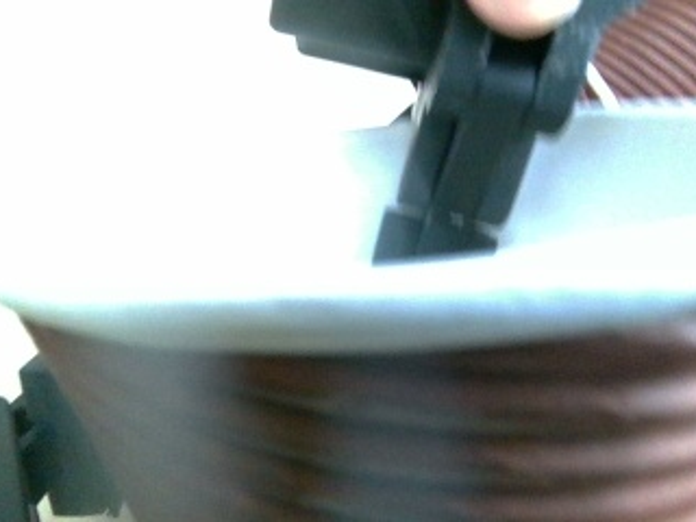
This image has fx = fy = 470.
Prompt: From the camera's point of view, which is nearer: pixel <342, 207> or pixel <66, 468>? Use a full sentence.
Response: Measured from the camera, the closer of pixel <342, 207> and pixel <66, 468> is pixel <66, 468>.

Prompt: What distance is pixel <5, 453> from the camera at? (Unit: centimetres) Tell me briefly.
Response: Judging by eye, pixel <5, 453> is 6.5 centimetres from the camera.

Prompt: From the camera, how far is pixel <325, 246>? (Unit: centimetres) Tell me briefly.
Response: Looking through the camera, pixel <325, 246> is about 13.2 centimetres away.

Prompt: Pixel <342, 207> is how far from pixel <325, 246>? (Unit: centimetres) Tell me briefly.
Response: The estimated distance from pixel <342, 207> to pixel <325, 246> is 1.2 centimetres.

